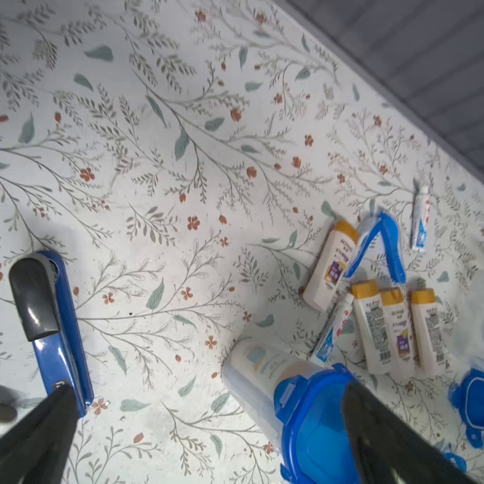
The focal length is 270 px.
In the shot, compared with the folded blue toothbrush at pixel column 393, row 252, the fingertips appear lower.
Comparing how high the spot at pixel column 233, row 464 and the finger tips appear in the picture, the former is lower.
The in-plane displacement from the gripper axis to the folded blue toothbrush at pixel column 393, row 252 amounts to 11.3 in to the right and 4.4 in down.
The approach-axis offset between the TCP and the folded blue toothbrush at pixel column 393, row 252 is 11.8 in.
